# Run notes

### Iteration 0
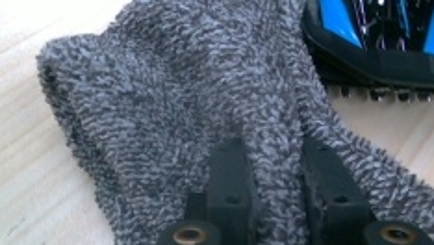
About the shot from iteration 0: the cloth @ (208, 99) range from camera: 10.0 centimetres
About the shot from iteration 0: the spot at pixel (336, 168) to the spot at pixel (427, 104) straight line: 9.2 centimetres

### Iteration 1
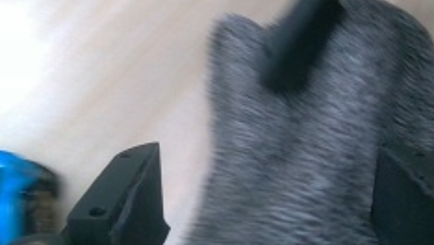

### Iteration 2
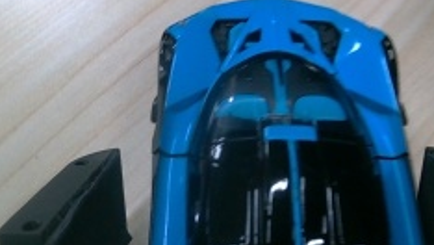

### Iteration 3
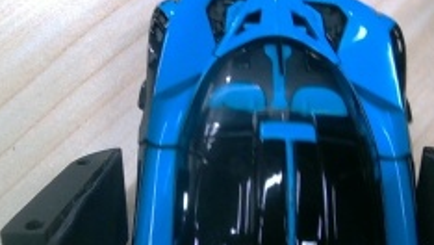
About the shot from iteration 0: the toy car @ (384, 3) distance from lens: 13.9 centimetres
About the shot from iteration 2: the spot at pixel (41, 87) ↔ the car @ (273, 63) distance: 7.8 centimetres
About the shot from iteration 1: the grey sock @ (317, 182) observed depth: 12.5 centimetres
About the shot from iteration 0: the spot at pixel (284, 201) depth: 8.3 centimetres
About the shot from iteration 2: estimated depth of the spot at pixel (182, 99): 10.4 centimetres
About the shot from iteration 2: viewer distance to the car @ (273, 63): 11.0 centimetres
